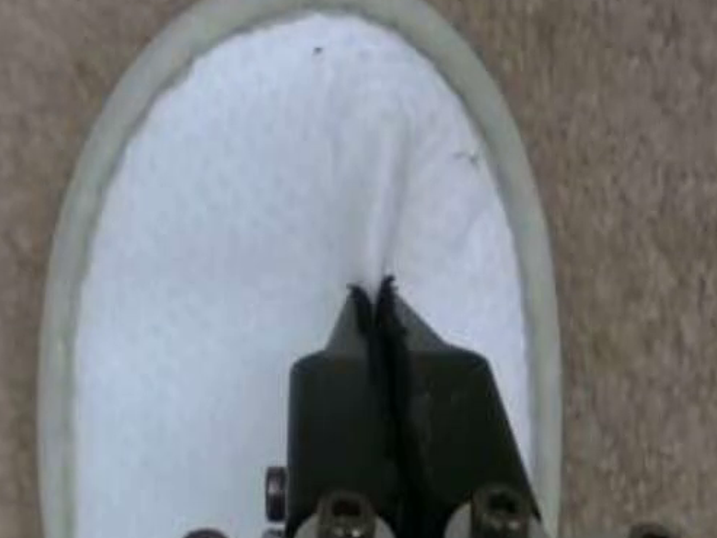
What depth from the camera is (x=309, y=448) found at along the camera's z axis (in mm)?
105

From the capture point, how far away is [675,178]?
168 millimetres

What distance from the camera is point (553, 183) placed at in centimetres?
16.7

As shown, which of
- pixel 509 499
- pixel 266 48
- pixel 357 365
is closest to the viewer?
pixel 509 499

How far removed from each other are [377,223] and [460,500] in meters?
0.063

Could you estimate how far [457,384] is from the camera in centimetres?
11.7

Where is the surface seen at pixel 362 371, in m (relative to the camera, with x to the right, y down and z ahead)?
(0.000, 0.013, 0.120)

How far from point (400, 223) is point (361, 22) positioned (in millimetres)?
32

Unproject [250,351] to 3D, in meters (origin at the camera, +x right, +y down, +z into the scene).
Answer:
(-0.024, 0.014, 0.156)

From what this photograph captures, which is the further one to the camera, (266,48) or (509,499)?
(266,48)

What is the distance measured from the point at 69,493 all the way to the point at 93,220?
4.8cm

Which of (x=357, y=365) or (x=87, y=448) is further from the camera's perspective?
(x=87, y=448)

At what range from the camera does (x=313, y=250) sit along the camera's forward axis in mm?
153

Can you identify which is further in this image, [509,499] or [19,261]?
[19,261]

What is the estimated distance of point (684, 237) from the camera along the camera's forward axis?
0.168 meters

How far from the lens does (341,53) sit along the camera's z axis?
15.0cm

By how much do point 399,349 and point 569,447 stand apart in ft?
0.205

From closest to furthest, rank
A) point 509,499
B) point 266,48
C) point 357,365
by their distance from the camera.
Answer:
1. point 509,499
2. point 357,365
3. point 266,48

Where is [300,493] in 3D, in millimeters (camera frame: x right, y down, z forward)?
(-8, 24, 98)

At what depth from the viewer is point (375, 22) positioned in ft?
0.504

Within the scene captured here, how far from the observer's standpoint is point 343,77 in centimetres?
15.0

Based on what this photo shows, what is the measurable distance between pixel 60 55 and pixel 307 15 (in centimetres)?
5.8

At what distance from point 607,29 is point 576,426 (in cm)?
6.8
